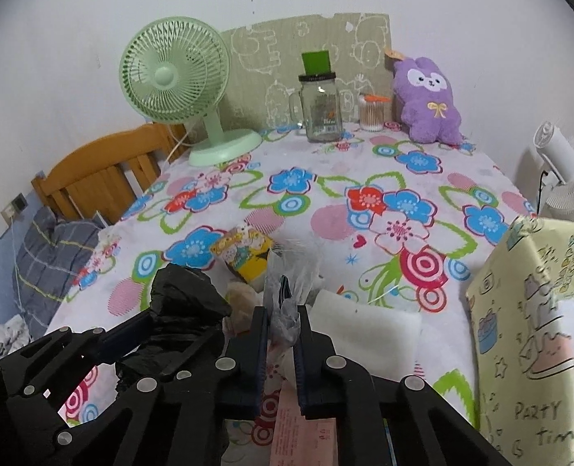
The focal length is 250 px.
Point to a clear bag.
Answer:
[287,297]

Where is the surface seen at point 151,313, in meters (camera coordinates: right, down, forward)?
(-0.084, 0.049, 0.135)

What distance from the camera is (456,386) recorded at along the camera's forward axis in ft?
0.42

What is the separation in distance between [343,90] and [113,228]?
57.9cm

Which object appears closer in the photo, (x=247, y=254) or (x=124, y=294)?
(x=247, y=254)

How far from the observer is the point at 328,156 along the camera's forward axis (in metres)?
0.43

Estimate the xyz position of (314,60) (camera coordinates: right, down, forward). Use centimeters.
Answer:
(5.2, -32.0, 38.9)

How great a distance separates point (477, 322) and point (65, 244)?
1109 millimetres

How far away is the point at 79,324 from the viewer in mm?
227

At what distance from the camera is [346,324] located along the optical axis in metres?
0.17

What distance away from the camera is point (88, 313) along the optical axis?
0.24m

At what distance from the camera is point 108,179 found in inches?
28.72

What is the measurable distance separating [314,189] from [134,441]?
341 mm

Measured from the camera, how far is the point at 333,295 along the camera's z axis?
0.659ft

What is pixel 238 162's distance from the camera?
1.570 feet

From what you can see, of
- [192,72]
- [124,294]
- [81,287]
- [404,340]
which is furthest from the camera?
[192,72]

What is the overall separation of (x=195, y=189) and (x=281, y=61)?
0.37 meters

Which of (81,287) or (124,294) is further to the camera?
(81,287)
